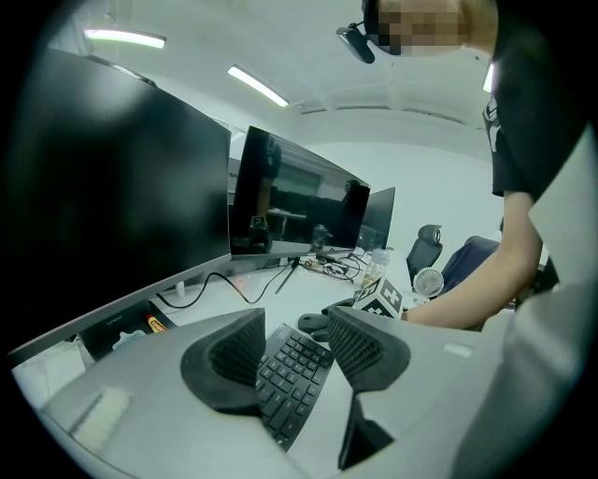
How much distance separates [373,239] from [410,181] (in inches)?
91.86

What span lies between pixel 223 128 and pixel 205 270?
32.5cm

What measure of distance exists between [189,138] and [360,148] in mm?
3222

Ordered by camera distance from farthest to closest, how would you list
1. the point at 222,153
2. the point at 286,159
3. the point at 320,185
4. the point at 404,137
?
the point at 404,137, the point at 320,185, the point at 286,159, the point at 222,153

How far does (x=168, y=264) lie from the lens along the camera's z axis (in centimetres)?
18.1

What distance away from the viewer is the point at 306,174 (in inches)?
16.88

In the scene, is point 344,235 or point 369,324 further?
point 344,235

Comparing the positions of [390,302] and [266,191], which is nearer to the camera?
[390,302]

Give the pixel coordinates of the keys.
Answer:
(291, 379)

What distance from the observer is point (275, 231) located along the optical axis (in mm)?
433

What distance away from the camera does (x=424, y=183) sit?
1.940 m

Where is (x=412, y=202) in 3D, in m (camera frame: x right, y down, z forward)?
(2.022, -0.643, 2.091)

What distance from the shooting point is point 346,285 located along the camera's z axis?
571 mm

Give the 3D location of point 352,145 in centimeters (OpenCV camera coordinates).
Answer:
(113.0, -198.0, 258.0)

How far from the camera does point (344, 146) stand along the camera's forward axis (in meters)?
2.675

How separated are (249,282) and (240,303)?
0.112 m

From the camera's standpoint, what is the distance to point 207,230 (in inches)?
10.41

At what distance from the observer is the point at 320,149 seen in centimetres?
298.6
